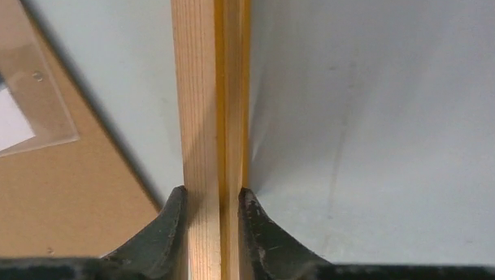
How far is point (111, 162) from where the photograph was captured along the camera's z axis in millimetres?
161

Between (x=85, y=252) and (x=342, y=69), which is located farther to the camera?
(x=85, y=252)

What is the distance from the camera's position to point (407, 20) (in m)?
0.110

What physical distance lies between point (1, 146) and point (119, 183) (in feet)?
0.250

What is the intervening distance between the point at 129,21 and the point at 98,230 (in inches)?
4.42

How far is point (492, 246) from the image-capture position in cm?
12.8

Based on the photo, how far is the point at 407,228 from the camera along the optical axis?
0.135 m

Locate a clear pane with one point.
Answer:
[45,110]

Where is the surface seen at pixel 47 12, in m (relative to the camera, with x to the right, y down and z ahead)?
(-0.085, -0.054, 0.142)

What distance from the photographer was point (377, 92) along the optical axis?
4.71 inches

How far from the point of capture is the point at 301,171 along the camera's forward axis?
5.44 inches

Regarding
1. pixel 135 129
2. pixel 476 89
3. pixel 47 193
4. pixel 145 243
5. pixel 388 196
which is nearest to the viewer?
pixel 145 243

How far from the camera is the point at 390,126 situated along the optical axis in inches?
4.82

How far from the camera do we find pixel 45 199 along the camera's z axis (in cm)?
18.5

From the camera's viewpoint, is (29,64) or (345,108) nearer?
(345,108)

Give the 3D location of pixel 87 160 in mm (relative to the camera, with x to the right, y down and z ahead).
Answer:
(-78, 10, 164)

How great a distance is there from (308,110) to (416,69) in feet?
0.117
